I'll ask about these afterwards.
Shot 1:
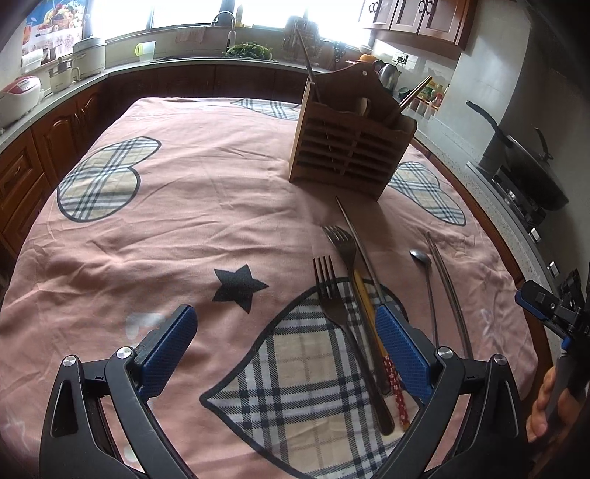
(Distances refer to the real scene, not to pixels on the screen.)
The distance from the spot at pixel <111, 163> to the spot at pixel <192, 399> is 34.5 cm.
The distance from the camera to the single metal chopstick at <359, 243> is 25.5 cm.
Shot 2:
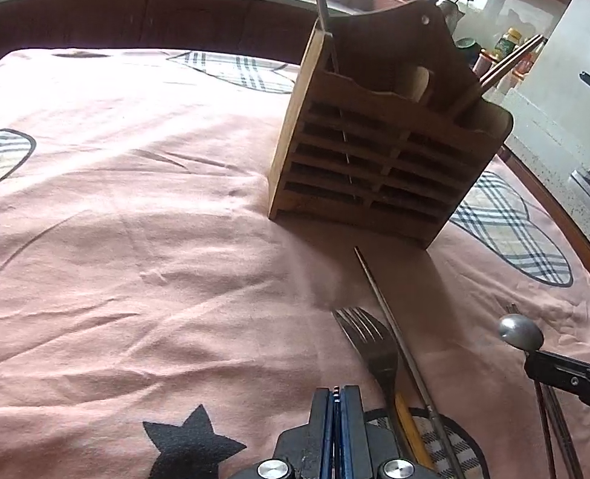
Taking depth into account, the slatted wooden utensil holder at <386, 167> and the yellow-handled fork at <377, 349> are 12.7 cm apart.
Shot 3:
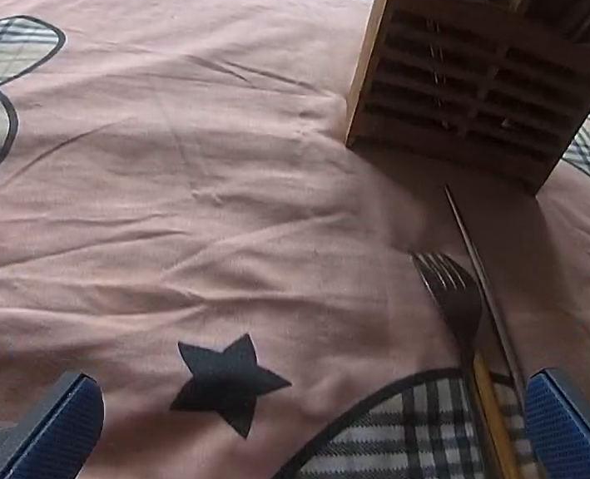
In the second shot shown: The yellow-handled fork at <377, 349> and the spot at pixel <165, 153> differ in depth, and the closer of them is the yellow-handled fork at <377, 349>.
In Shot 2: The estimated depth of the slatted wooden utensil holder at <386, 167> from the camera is 25.9 cm.
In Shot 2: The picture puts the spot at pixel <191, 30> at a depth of 112.2 cm.
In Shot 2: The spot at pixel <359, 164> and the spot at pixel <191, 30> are 117.8 cm apart.
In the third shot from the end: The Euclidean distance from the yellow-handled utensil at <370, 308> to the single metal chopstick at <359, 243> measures 8.2 cm.
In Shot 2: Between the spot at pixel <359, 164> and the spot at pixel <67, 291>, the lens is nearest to the spot at pixel <67, 291>.
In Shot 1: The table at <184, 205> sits 24.1 cm from the camera.
